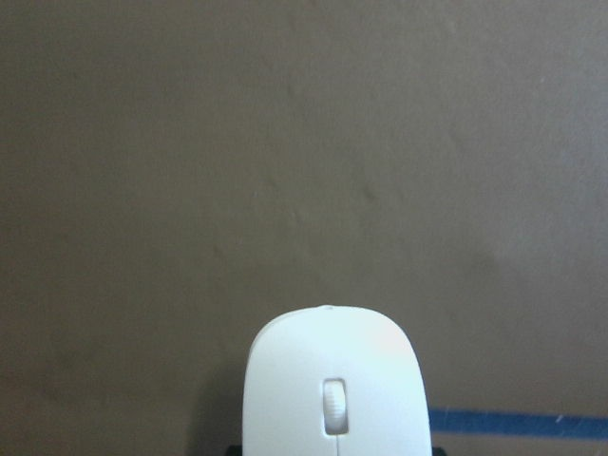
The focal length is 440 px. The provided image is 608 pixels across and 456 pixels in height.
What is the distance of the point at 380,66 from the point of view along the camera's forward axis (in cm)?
20.3

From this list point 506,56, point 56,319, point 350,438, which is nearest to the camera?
point 350,438

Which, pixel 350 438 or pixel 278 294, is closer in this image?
pixel 350 438

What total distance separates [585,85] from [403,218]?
0.364 feet

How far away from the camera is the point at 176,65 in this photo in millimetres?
197

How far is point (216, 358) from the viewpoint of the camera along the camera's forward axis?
191 mm

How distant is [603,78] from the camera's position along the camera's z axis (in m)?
0.211

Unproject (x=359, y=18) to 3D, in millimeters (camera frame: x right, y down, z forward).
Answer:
(25, -98, 204)

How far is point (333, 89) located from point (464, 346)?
0.130 metres

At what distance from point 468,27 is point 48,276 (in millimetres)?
220

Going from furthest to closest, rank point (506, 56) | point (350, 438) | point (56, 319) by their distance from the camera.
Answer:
point (506, 56)
point (56, 319)
point (350, 438)

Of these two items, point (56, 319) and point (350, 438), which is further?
point (56, 319)

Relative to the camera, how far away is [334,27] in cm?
20.3

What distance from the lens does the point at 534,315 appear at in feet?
0.658

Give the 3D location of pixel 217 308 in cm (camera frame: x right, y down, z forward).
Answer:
(-3.8, 3.4, 19.2)

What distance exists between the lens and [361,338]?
0.135 meters

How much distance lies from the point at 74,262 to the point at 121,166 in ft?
0.150

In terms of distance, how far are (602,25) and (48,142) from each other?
0.866 ft

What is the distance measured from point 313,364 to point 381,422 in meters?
0.025

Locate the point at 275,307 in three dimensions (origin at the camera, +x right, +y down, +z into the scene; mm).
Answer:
(-13, 34, 194)

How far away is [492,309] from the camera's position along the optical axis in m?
0.200

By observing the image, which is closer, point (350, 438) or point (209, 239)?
point (350, 438)

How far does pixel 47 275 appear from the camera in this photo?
0.188 m
